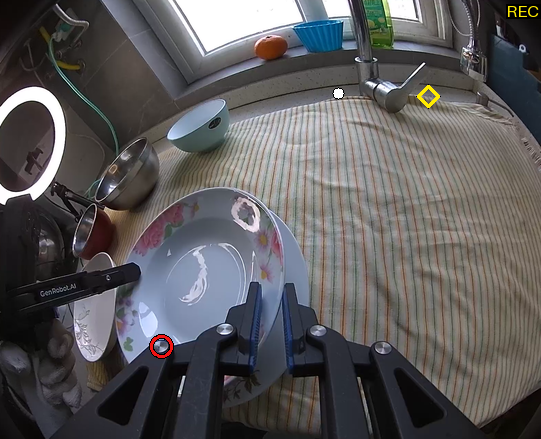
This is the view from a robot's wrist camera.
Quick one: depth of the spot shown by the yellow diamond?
0.291 m
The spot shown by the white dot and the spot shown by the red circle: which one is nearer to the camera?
the spot shown by the red circle
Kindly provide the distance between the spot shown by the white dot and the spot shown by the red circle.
0.475 m
